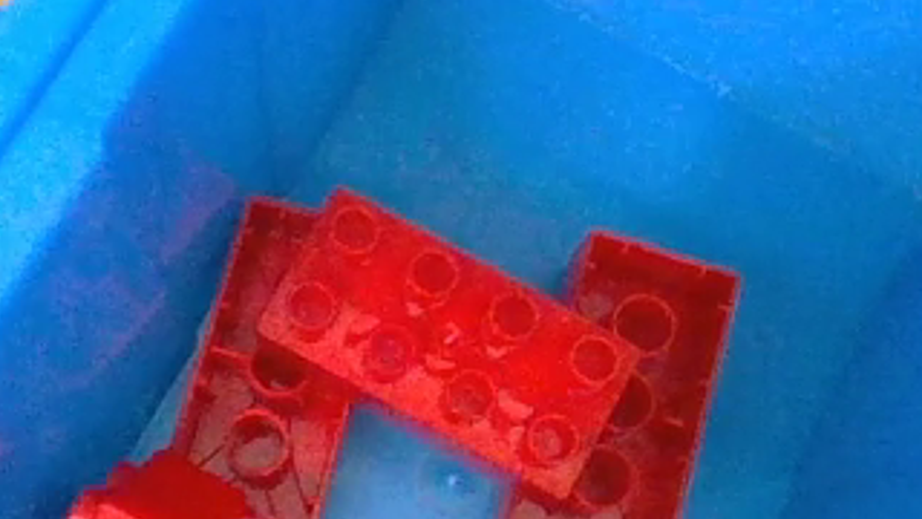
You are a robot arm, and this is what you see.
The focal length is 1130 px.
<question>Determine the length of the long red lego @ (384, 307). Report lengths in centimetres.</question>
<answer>about 6.3 cm</answer>
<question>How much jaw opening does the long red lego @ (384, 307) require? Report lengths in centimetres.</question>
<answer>about 3.2 cm</answer>
